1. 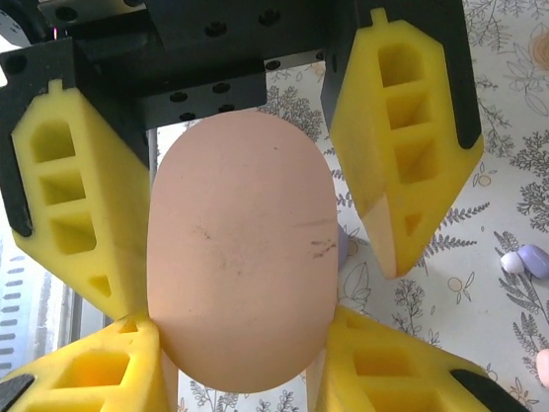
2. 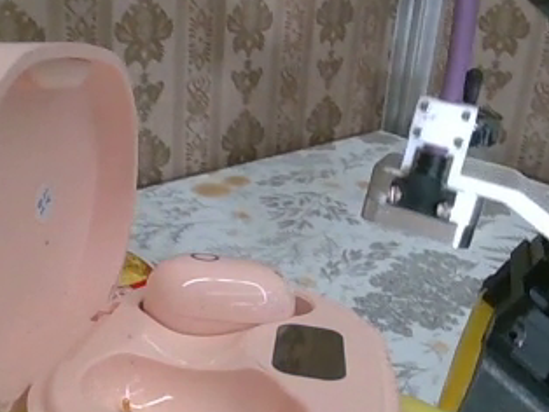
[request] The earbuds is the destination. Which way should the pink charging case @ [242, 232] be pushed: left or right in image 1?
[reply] Right.
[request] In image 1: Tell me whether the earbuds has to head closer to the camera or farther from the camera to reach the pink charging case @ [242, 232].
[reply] Closer.
